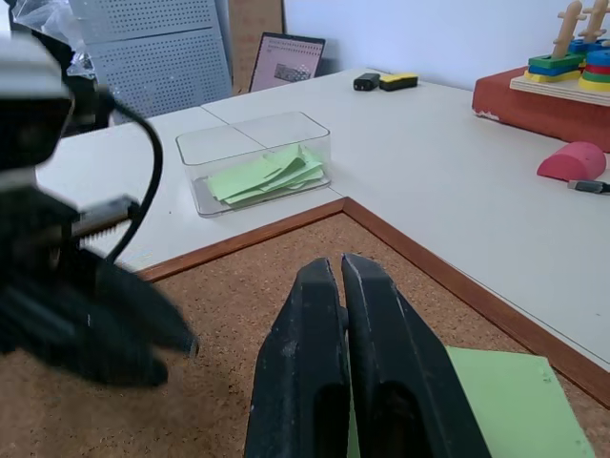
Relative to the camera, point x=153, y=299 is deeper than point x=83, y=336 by 4.1 centimetres.
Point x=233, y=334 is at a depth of 22.1 centimetres.
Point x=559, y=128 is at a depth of 43.7 centimetres.
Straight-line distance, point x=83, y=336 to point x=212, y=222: 23.4 centimetres.
